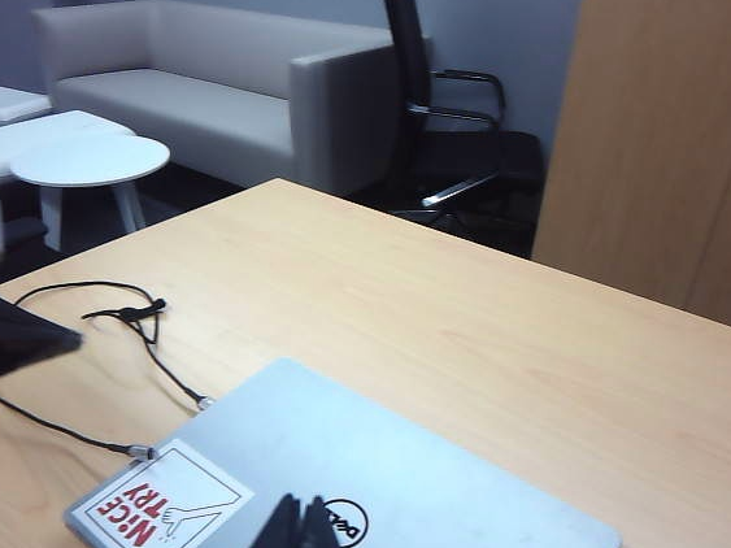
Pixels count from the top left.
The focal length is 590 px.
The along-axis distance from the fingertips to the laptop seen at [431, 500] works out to 0.227 meters.
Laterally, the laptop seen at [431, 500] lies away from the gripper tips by 0.056 meters to the right.
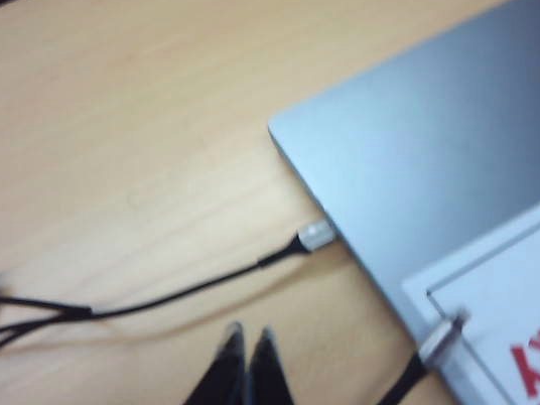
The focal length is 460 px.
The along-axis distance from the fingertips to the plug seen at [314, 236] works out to 0.118 meters.
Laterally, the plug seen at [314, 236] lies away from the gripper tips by 0.019 meters to the right.
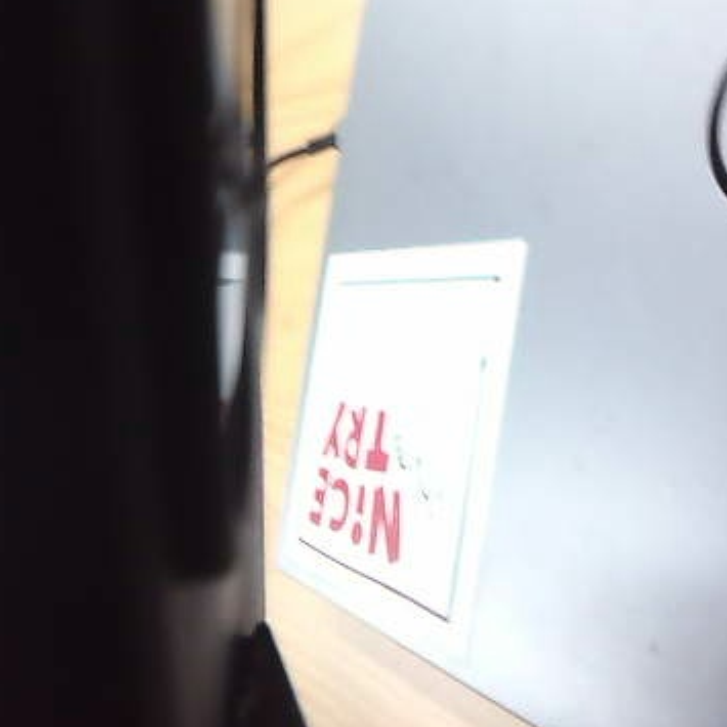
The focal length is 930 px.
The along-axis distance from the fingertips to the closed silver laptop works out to 0.061 meters.
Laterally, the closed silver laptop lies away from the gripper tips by 0.073 meters to the right.
